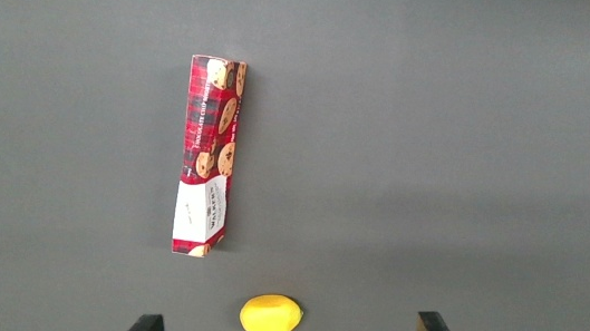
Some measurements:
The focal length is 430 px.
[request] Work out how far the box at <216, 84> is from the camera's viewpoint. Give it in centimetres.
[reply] The camera is 46.3 centimetres from the box at <216, 84>.
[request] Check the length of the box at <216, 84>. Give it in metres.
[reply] close to 0.225 metres
